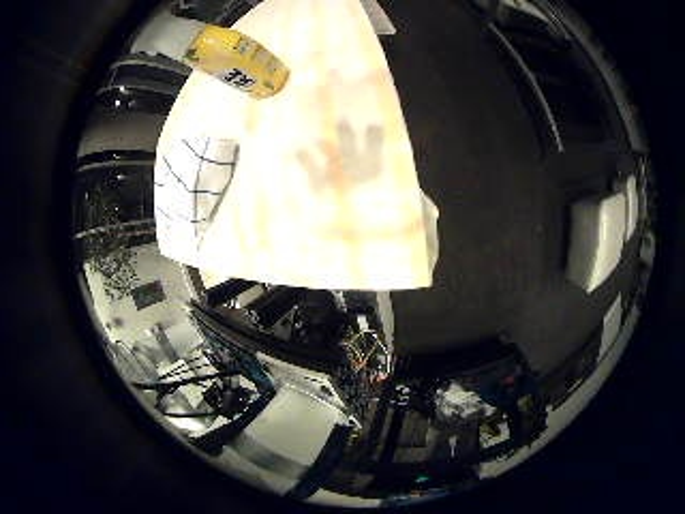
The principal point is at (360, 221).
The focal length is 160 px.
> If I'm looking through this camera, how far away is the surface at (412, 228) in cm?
15.3 cm
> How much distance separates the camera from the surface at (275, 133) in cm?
18.6 cm
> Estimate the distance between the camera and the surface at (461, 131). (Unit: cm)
68.7 cm
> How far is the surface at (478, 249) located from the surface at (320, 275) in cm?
80.9 cm
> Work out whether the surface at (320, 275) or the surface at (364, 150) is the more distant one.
the surface at (320, 275)
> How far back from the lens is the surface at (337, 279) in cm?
18.0 cm
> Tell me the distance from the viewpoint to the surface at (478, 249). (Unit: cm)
69.7 cm
